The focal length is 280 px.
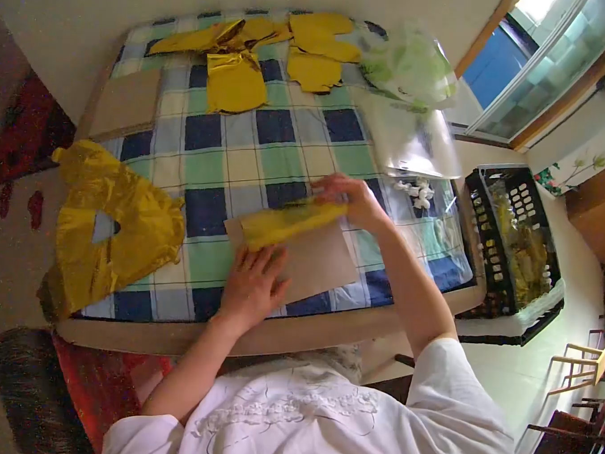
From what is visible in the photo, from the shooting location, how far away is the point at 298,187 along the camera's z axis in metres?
0.499

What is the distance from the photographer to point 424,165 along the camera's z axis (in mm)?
554

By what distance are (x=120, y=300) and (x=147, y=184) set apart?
22.0cm

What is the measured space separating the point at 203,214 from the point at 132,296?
18.9 cm

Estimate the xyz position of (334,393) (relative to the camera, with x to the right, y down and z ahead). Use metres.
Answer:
(0.046, 0.203, 0.293)

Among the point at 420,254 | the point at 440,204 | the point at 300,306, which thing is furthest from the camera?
the point at 440,204

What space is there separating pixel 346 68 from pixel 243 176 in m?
0.414

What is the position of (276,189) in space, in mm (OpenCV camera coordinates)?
(-46, -68, 491)

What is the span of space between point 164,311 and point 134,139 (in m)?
0.354

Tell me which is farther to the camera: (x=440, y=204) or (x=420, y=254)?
(x=440, y=204)

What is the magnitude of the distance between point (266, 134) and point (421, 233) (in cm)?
36.7

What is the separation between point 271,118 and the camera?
1.777 ft

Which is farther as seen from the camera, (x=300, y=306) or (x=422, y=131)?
(x=422, y=131)

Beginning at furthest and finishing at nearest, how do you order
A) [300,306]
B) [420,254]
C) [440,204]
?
[440,204], [420,254], [300,306]

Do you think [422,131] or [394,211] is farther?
[422,131]

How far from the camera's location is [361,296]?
1.495 ft

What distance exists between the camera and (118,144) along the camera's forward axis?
1.526 ft

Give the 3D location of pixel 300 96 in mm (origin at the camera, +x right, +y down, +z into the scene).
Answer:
(4, -296, 577)

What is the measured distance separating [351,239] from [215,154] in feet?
0.973

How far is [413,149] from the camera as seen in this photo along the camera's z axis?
566 millimetres

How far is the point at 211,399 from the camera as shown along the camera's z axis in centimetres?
31.0

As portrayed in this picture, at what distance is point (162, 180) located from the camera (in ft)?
1.498

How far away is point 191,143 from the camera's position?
0.488 m
